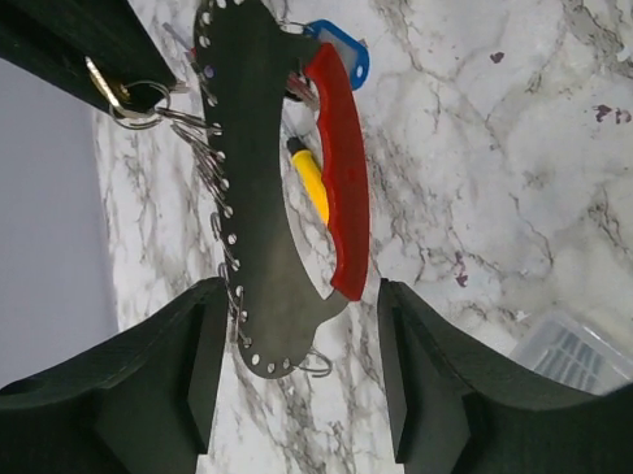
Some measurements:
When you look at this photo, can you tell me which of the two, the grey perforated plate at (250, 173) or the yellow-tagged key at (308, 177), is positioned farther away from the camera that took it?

The yellow-tagged key.

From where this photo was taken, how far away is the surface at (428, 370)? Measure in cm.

Roughly 8.5 centimetres.

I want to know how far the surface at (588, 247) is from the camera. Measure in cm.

Roughly 29.8 centimetres.

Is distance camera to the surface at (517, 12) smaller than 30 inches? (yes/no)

Yes.

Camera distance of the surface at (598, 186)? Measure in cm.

Roughly 29.4 centimetres.

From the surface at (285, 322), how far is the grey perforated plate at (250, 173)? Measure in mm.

Roughly 65 millimetres.

